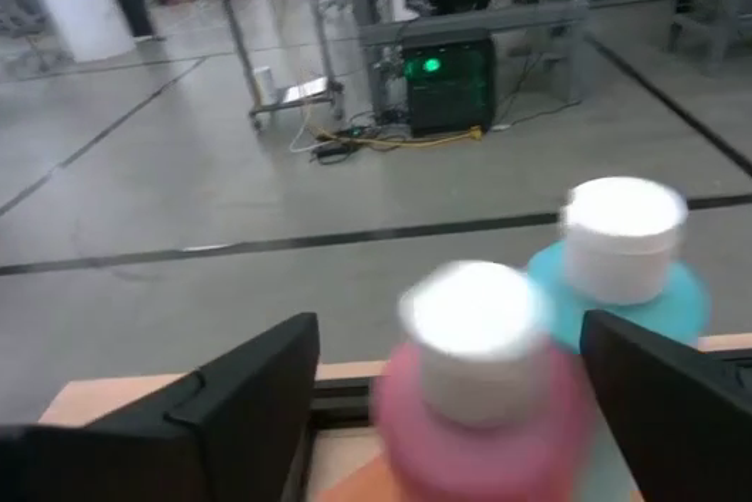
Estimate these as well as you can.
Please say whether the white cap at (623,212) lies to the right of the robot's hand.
yes
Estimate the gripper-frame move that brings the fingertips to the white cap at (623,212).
right by 0.040 m, up by 0.026 m, forward by 0.012 m
